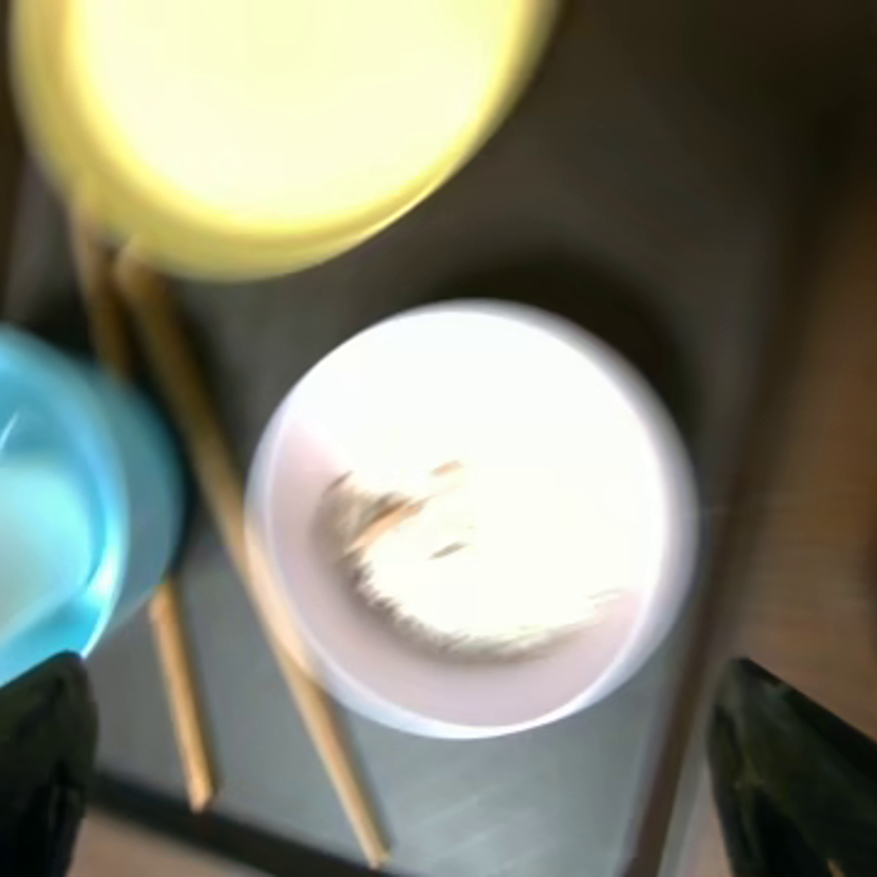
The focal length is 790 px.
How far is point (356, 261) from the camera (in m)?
0.274
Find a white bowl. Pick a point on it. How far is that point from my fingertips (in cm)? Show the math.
Where the fingertips would meet: at (390, 725), depth: about 9.5 cm
White bowl: at (478, 381), depth: about 24.4 cm
Ahead = object depth - fingertip depth = 24.4 - 9.5 = 14.9 cm
Right of the fingertips: about 2.7 cm
Down from the fingertips: about -5.1 cm
Total distance = sqrt(ahead^2 + right^2 + down^2) = sqrt(14.9^2 + 2.7^2 + (-5.1)^2) = 16.0 cm
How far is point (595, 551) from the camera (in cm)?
24.2
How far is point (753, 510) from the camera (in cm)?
24.5
